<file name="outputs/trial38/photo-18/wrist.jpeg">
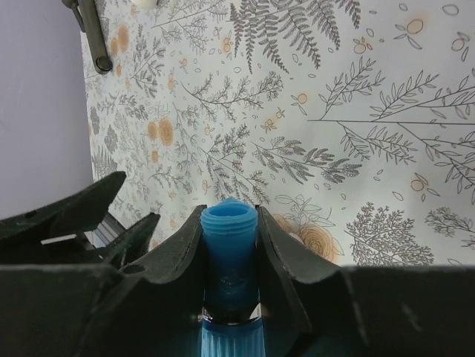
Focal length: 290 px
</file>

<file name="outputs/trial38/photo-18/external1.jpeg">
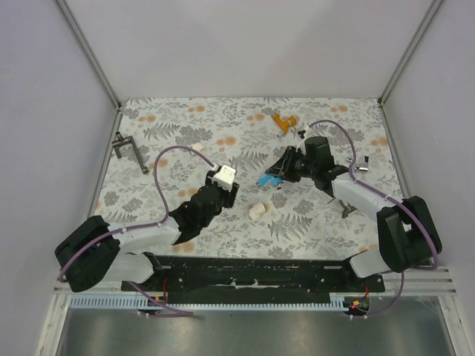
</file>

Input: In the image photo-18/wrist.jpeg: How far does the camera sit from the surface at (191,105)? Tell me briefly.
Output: Around 35.5 centimeters.
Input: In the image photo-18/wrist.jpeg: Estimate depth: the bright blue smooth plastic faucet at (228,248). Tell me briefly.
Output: Roughly 10.9 centimeters.
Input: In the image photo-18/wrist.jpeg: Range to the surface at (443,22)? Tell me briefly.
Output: Maybe 16.3 centimeters.
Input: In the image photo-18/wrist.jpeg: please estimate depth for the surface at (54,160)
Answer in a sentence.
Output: It's about 68.6 centimeters away.
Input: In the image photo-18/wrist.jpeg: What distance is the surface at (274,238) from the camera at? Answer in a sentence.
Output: It's 10.0 centimeters away.
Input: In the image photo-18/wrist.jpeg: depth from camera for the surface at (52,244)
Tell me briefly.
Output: Depth: 27.3 centimeters.
